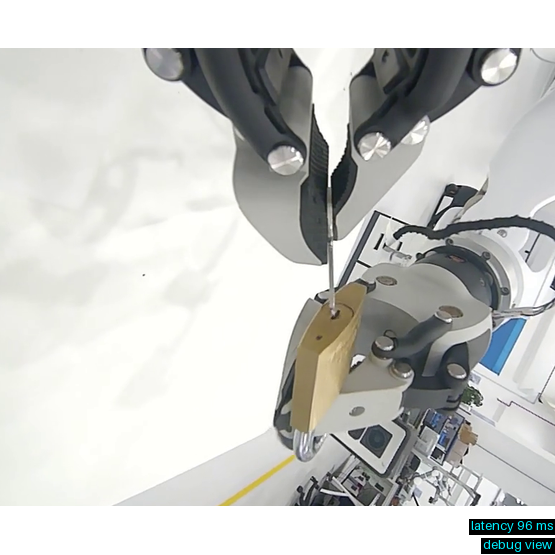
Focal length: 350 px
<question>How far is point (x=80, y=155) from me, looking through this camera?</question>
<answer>I'd estimate 22.3 cm.</answer>
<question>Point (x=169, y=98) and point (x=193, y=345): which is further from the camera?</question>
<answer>Point (x=193, y=345), I'd say.</answer>
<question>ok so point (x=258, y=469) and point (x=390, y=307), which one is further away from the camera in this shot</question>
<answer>It's point (x=258, y=469).</answer>
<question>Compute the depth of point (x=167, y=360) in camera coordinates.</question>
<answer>I'd say 35.5 cm.</answer>
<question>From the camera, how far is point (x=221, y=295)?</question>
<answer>Around 37.4 cm.</answer>
